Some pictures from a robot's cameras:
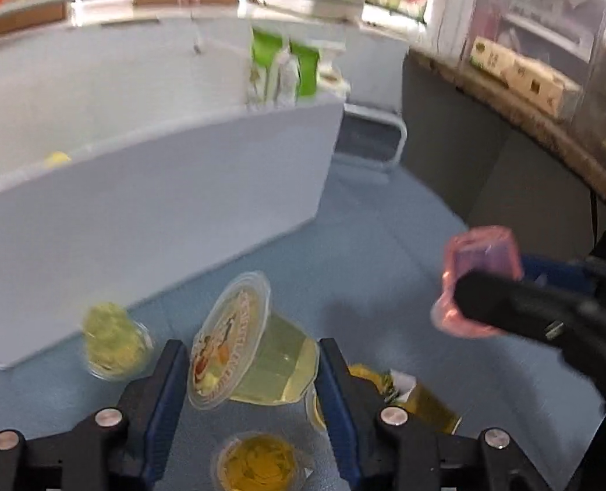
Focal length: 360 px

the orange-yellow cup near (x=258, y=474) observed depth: 0.15 m
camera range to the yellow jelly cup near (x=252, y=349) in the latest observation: 0.10 m
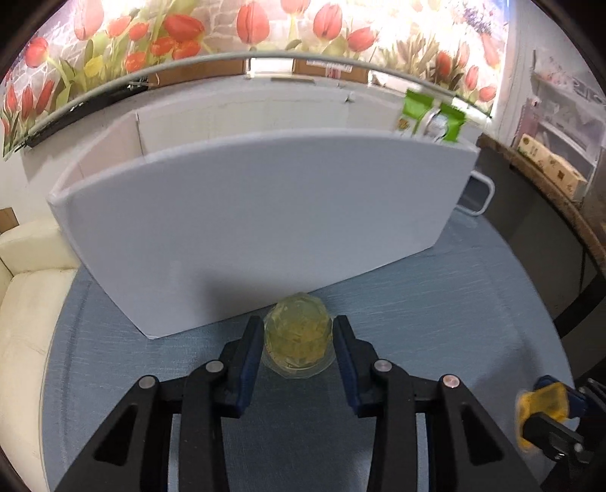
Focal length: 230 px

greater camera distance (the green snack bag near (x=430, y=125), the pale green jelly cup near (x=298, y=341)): the green snack bag
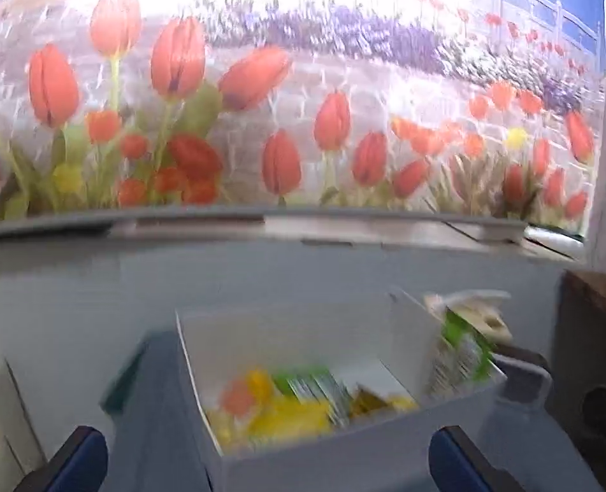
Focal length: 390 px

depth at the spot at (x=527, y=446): 0.38 m
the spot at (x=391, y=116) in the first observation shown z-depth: 0.38 m
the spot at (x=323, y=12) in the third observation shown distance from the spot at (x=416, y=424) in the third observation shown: 0.55 m
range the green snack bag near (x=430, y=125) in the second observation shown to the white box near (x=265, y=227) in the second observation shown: 0.19 m
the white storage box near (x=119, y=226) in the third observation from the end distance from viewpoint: 0.17 m
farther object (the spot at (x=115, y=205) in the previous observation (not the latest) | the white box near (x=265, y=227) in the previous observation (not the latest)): the white box near (x=265, y=227) in the previous observation (not the latest)
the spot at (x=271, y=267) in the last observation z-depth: 0.66 m
